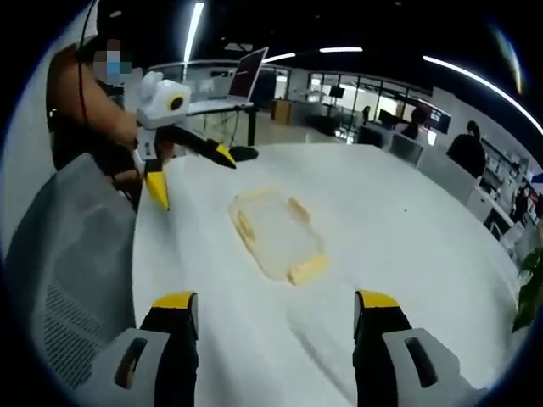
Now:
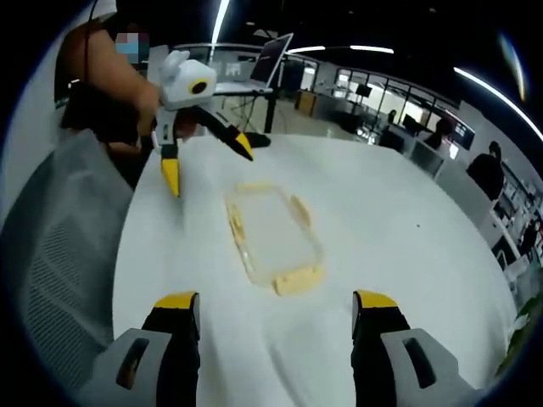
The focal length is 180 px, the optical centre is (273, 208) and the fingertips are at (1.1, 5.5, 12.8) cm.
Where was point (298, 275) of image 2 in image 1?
[307, 266]
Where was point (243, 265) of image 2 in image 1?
[257, 263]
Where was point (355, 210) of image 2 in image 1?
[347, 205]
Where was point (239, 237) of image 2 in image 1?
[250, 240]
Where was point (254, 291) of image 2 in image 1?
[271, 284]
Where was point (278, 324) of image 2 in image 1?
[298, 310]
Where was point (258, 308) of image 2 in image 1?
[277, 299]
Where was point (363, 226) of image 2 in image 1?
[356, 218]
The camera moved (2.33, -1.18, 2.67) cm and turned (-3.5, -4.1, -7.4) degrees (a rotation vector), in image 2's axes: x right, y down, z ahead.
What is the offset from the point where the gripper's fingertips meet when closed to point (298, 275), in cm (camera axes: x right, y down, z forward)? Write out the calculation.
In image 1: (307, 266)
Lens distortion: small
Corrected for the turn = (307, 266) rotated by (3.5, 4.1, 7.4) degrees = (313, 260)
Shift in x = 313 - 298 = 15 px
Pixels from centre = 313 - 273 = 40 px
Depth = (focal length * move right - pixels from centre * move ahead) / shift = (180 * 2.33 - 40 * 2.67) / 15 = (419.4 - 106.8) / 15 = 312.6 / 15 = 20.8 cm
Right of the camera ~ 3.0 cm
Down from the camera ~ 8.2 cm
Offset = (right, down, depth) - fingertips = (3.0, 8.2, 20.8) - (1.1, 5.5, 12.8) = (1.9, 2.7, 8.0) cm
Between the fingers? no
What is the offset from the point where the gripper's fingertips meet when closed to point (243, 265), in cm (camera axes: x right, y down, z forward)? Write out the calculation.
In image 1: (257, 263)
Lens distortion: small
Corrected for the turn = (257, 263) rotated by (3.5, 4.1, 7.4) degrees = (264, 249)
Shift in x = 264 - 243 = 21 px
Pixels from centre = 264 - 273 = -9 px
Depth = (focal length * move right - pixels from centre * move ahead) / shift = (180 * 2.33 - (-9) * 2.67) / 21 = (419.4 - (-24.03)) / 21 = 443.43 / 21 = 21.1 cm
Right of the camera ~ -3.6 cm
Down from the camera ~ 7.1 cm
Offset = (right, down, depth) - fingertips = (-3.6, 7.1, 21.1) - (1.1, 5.5, 12.8) = (-4.7, 1.6, 8.3) cm
Between the fingers? no
